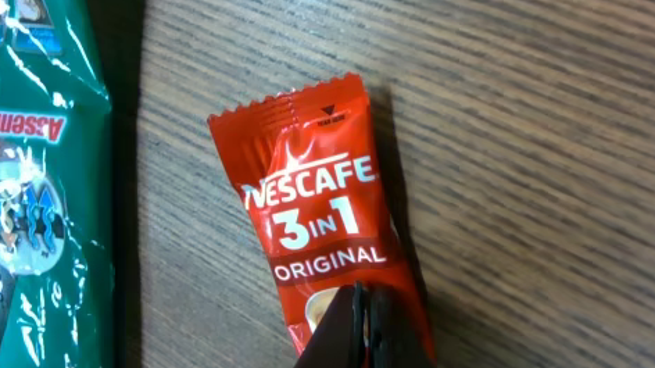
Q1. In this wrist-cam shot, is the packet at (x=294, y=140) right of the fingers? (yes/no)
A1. No.

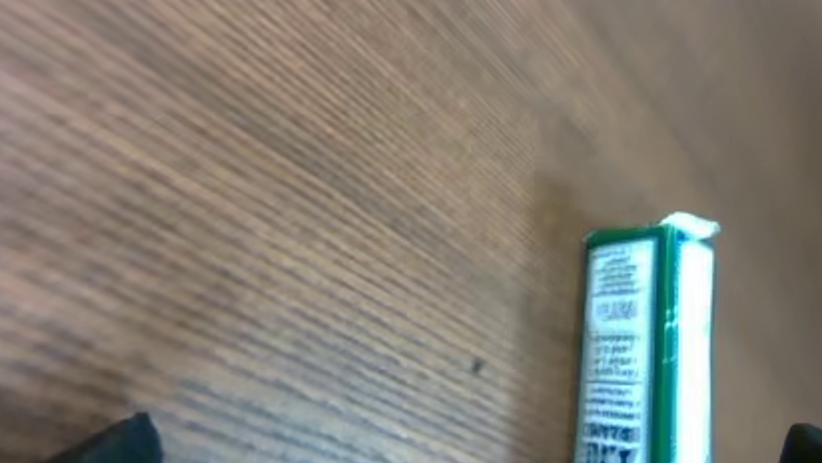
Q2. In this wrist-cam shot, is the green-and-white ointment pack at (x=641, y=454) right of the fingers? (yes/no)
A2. Yes.

